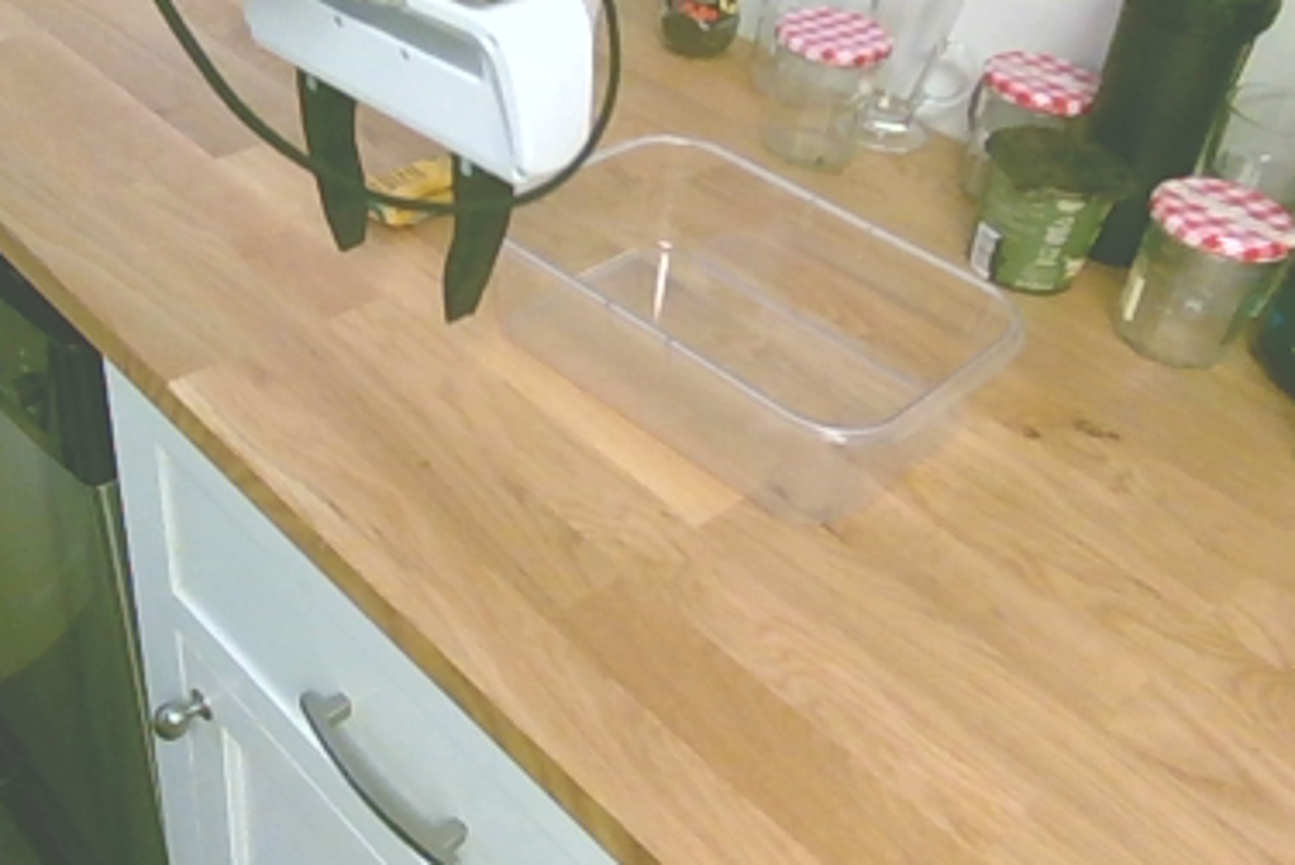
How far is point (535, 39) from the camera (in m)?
0.521
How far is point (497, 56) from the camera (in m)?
0.524
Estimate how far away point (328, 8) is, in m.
0.598
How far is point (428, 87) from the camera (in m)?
0.570
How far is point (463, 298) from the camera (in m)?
0.632
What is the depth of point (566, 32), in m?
0.531
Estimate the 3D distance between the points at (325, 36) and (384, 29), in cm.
4.4
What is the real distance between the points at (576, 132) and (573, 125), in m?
0.004
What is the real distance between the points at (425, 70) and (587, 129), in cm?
7.4
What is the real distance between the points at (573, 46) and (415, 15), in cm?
7.4
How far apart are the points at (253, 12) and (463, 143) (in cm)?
14.8
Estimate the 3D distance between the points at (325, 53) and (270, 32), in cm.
4.2
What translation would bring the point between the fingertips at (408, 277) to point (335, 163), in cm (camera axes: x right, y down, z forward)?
-3.4, -5.4, -1.5
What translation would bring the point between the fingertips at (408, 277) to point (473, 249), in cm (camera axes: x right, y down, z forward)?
3.6, -0.8, -6.0
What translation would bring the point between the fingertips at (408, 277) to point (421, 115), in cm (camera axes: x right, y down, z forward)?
1.6, -6.2, -9.2
